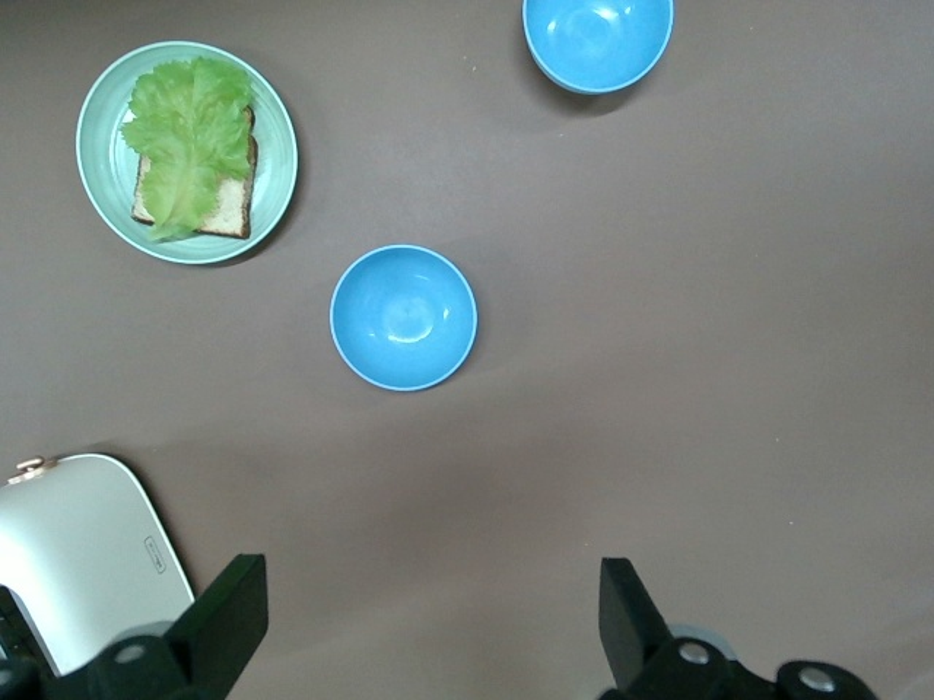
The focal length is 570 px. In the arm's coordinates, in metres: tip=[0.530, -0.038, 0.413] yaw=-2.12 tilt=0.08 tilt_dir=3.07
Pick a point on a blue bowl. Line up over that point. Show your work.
Blue bowl: at (403, 306)
Where the gripper would land: (446, 359)
Error right in the image ≈ -0.042 m
Error up in the image ≈ 0.049 m
Image right, in the arm's axes = (cos(yaw), sin(yaw)) = (cos(-2.12), sin(-2.12)) = (-0.522, -0.853)
Image up, in the arm's axes = (-sin(yaw), cos(yaw)) = (0.853, -0.522)
Move = error right × image right + error up × image up = -0.042 × (-0.522, -0.853) + 0.049 × (0.853, -0.522) = (0.064, 0.010) m
Target = tip + move = (0.530, -0.038) + (0.064, 0.010) = (0.594, -0.028) m
Distance to move = √(0.064² + 0.010²) = 0.065 m
Lined up already (within 0.02 m)? 0.065 ≥ 0.02, so no
